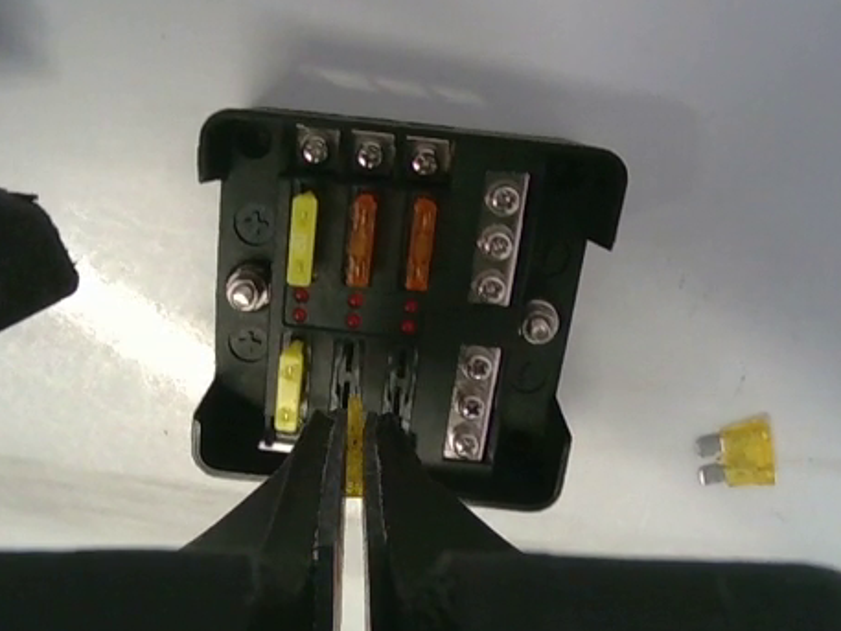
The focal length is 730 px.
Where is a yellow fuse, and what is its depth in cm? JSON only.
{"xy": [302, 219], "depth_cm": 15.4}
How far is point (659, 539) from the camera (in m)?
0.21
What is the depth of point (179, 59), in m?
0.17
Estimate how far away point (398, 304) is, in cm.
16.4
